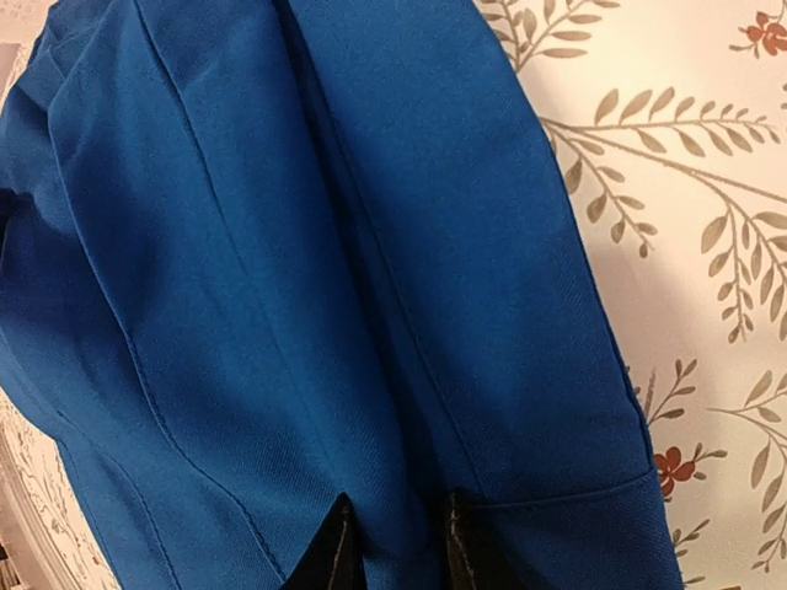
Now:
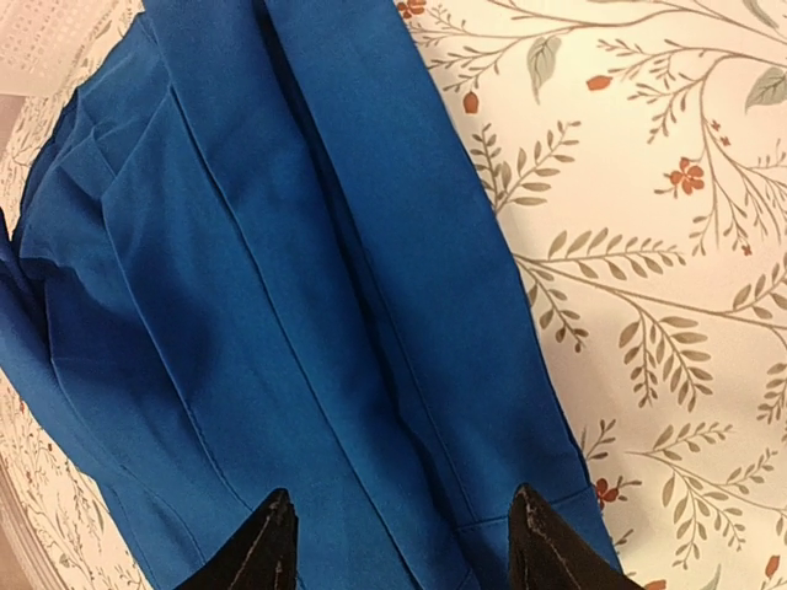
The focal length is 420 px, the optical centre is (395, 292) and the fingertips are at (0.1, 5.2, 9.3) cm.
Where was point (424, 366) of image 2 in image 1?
[417, 276]
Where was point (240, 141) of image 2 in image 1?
[195, 13]
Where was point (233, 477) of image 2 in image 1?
[176, 427]
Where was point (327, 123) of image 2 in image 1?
out of view
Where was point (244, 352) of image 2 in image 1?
[194, 266]
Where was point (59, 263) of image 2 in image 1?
[17, 191]
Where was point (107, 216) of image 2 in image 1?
[52, 124]
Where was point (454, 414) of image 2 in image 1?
[457, 349]
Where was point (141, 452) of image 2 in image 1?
[75, 396]
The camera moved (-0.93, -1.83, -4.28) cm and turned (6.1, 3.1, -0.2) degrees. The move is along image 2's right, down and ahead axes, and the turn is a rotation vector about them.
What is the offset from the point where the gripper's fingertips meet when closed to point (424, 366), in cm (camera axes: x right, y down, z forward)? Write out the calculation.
In image 1: (417, 276)
Lens distortion: small
Without the rotation = (417, 276) rotated by (-6.1, -3.1, 0.2) degrees = (394, 321)
Shift in y = 321 - 366 = -45 px
Pixels from centre = 321 - 292 = 29 px
Depth = (focal length * move down - pixels from centre * move ahead) / shift = (420 * (-1.83) - 29 * (-4.28)) / (-45) = (-768.6 - (-124.12)) / (-45) = -644.48 / (-45) = 14.3 cm
Right of the camera = (x - centre x) * depth / focal length = (424 - 395) * 14.3 / 420 = 1.0 cm
Down from the camera = (y - centre y) * depth / focal length = (366 - 292) * 14.3 / 420 = 2.5 cm
From the fingertips = (right, down, depth) - fingertips = (1.0, 2.5, 14.3) - (0.1, 5.2, 9.3) = (0.9, -2.7, 5.0) cm
Between the fingers? no
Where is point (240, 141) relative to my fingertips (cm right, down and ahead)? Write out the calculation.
In image 1: (195, 13)
Lens distortion: too large to triangulate
Depth by eye ~ 14.9 cm
Right of the camera ~ -6.1 cm
Down from the camera ~ -5.9 cm
From the fingertips = (right, down, depth) - fingertips = (-6.1, -5.9, 14.9) - (0.1, 5.2, 9.3) = (-6.2, -11.1, 5.6) cm
Between the fingers? no
